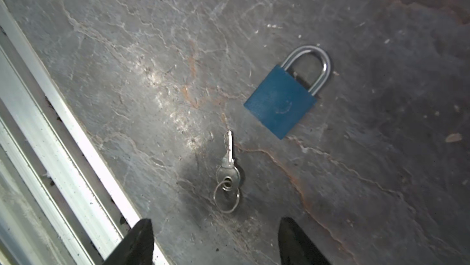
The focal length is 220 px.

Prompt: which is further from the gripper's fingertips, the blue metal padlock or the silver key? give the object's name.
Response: blue metal padlock

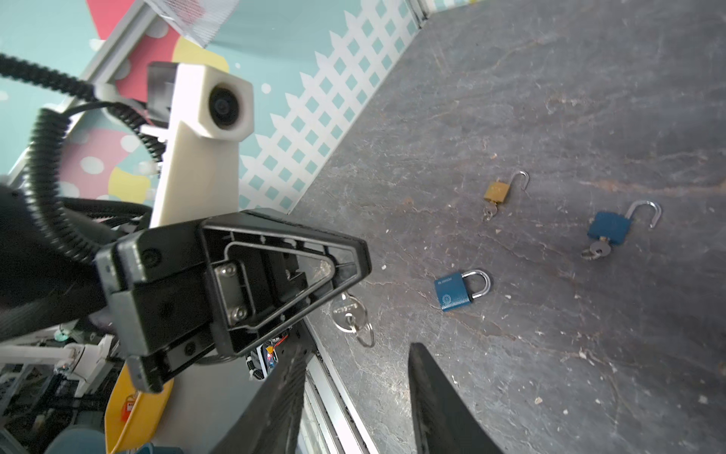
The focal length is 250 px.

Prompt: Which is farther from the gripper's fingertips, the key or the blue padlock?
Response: key

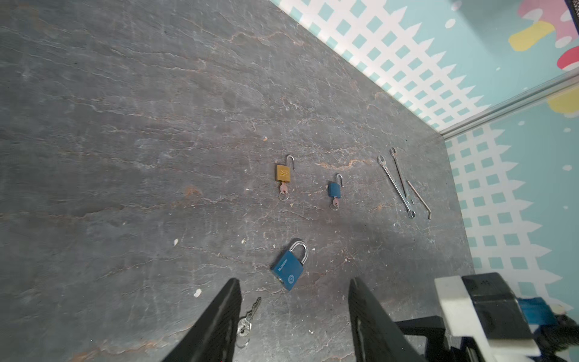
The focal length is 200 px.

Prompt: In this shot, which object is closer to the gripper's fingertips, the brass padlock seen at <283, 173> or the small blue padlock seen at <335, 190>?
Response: brass padlock

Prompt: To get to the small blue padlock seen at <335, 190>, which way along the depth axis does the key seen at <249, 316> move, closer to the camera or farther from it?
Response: farther

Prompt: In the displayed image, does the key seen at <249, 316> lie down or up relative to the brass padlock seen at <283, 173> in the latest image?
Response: down

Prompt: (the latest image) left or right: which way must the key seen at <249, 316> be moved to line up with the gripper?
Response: right

